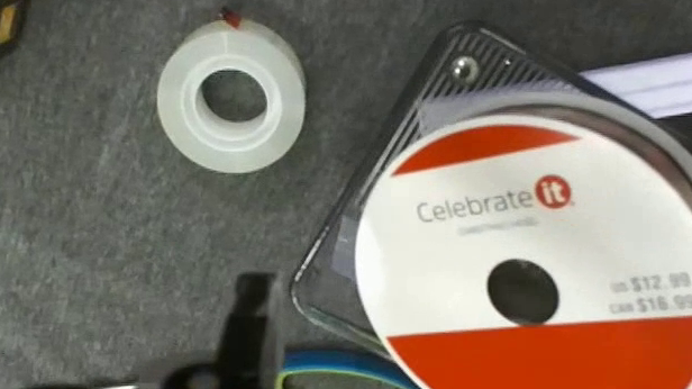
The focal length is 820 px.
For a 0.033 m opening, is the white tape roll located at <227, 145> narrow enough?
No
